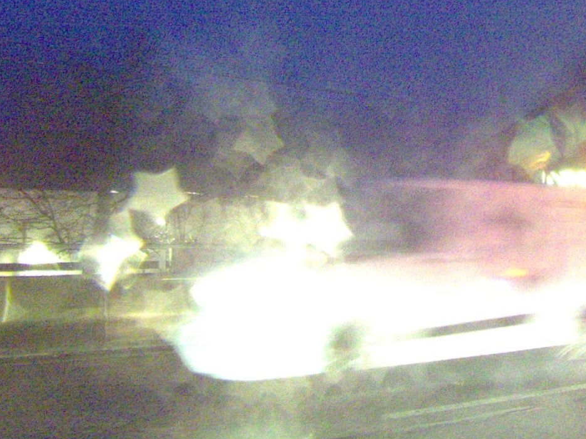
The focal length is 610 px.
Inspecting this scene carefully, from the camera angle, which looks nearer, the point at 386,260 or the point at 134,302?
the point at 386,260

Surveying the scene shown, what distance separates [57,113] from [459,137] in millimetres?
23966

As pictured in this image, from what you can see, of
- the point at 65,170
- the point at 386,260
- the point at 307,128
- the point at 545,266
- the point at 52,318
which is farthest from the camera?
the point at 307,128

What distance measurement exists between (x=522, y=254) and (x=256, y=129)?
2499 cm

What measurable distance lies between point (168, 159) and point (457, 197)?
24.0m

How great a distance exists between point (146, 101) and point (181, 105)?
190cm

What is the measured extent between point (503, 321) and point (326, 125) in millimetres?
26450

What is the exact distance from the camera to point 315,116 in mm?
30709

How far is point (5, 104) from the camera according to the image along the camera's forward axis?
93.2 ft

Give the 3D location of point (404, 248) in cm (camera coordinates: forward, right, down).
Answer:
(557, 103, 25)

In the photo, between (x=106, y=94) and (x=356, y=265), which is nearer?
(x=356, y=265)

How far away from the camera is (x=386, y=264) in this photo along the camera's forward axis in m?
5.51

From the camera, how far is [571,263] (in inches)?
243

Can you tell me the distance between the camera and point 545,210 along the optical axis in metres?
6.12

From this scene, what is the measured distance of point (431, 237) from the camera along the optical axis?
5.65 metres

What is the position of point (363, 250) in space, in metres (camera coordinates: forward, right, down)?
(5.60, 0.66, 0.28)

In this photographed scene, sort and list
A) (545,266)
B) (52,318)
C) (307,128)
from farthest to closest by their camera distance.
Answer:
(307,128) > (52,318) > (545,266)

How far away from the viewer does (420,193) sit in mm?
5872

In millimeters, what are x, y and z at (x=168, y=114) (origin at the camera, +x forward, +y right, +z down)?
(33046, -6169, -5165)

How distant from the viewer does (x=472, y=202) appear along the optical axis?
589cm

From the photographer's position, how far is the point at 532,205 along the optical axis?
6068mm

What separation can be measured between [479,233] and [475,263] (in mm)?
343

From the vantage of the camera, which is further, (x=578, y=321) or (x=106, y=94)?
(x=106, y=94)
